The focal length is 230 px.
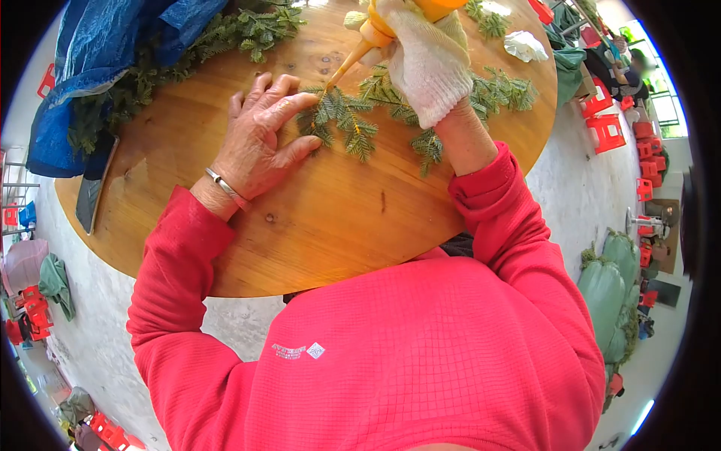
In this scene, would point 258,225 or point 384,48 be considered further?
point 258,225

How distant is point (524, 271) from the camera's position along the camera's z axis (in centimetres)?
18.4

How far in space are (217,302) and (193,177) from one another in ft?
3.119

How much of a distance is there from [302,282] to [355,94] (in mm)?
217

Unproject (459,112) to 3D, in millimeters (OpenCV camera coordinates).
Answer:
(93, -91, 157)

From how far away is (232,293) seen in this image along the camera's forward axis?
23.4 cm

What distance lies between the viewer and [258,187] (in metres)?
0.192

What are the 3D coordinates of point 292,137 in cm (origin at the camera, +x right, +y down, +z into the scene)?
(-5.8, -9.5, 23.5)

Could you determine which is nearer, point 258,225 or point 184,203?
point 184,203

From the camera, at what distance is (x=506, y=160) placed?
17.4cm

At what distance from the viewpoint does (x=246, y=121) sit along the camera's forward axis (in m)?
0.171

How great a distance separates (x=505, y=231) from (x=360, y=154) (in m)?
0.175

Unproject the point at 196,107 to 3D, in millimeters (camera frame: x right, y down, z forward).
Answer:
(-184, -144, 215)

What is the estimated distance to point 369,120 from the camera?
0.794ft

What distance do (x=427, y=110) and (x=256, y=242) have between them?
211mm

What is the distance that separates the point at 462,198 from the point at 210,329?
3.982ft

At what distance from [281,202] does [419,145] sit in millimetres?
161

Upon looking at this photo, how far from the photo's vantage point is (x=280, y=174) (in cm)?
20.5

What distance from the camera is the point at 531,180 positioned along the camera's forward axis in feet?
3.343

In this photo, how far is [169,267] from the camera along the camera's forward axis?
169 millimetres
